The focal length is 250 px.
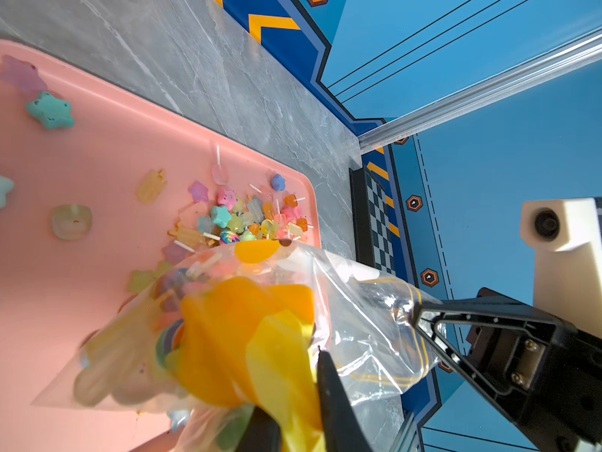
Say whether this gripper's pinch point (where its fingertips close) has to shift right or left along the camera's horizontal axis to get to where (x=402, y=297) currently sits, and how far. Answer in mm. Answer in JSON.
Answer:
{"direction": "right", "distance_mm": 67}

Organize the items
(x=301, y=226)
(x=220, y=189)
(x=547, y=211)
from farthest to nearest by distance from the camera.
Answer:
(x=301, y=226) → (x=220, y=189) → (x=547, y=211)

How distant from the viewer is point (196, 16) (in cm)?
31.6

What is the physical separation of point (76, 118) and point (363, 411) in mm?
548

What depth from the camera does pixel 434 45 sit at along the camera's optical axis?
0.504m

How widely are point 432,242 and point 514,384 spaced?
0.567 m

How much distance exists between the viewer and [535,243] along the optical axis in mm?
170

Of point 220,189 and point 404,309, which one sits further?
point 220,189

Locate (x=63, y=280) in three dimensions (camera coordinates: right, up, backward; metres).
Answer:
(-0.156, -0.033, -0.168)

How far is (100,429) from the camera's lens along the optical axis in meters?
0.170

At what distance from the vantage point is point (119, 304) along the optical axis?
19.1cm

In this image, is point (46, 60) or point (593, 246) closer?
point (593, 246)

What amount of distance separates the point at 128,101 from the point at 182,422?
256 mm

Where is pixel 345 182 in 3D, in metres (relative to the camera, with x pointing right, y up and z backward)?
(0.105, 0.099, -0.601)

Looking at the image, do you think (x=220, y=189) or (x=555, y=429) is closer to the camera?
(x=555, y=429)

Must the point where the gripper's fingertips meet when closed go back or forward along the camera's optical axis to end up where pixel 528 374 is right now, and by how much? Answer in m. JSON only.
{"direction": "forward", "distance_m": 0.058}

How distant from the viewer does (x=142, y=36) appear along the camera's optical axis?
253 mm

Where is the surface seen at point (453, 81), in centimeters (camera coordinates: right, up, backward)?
(37.5, 33.2, -61.1)

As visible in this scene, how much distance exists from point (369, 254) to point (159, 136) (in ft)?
1.460

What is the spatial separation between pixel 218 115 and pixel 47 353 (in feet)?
0.857

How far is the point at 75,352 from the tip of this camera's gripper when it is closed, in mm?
166

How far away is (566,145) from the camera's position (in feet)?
1.761

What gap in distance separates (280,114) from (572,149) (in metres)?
0.624

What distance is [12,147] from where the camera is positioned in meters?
0.160

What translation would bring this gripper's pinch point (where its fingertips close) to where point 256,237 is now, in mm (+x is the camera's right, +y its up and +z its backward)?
(-55, 37, -212)

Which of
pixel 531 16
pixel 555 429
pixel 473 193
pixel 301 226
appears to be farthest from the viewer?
pixel 473 193

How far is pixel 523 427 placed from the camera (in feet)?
0.494
